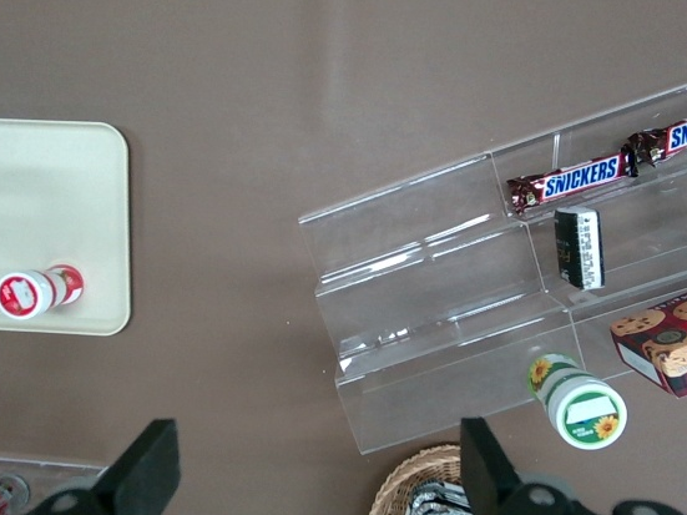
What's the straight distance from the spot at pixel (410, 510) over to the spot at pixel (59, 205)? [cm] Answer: roughly 54.7 centimetres
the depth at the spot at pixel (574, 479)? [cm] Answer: Its depth is about 61.0 centimetres.
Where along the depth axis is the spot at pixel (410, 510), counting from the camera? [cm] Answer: Depth: 56.6 centimetres.
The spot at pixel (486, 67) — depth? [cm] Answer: 53.9 centimetres, roughly.
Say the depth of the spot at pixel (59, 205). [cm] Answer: Depth: 60.6 centimetres.
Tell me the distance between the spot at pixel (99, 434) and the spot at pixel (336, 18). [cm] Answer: Looks like 58.5 centimetres.
